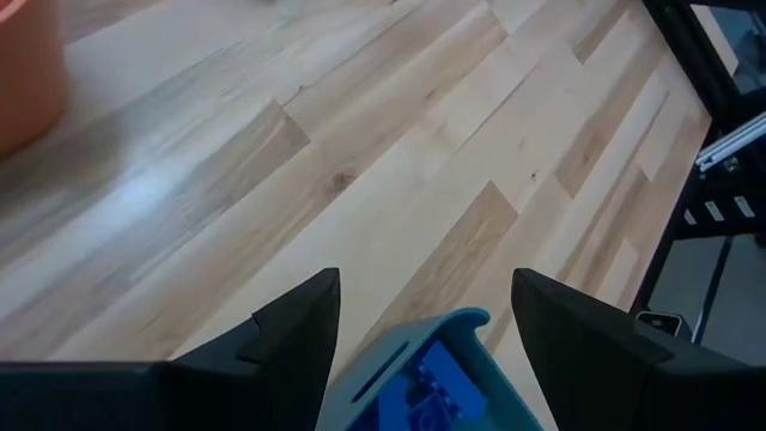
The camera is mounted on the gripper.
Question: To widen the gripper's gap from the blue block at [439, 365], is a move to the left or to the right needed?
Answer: Left

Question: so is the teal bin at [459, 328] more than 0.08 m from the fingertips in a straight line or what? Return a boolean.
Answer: True

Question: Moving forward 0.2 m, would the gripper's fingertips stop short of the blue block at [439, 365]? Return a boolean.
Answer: False

